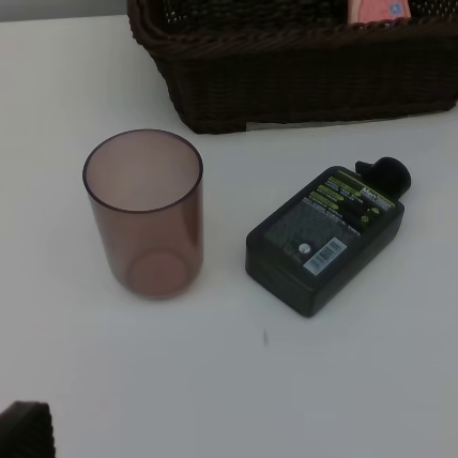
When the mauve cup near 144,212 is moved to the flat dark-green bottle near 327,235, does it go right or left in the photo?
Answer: Right
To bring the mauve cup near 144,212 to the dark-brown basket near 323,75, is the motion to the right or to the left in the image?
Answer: Right
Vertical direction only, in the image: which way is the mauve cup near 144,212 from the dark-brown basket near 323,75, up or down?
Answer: Down
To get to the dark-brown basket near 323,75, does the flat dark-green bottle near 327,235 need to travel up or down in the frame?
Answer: Up
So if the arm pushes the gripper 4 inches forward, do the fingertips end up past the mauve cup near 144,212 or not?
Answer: No
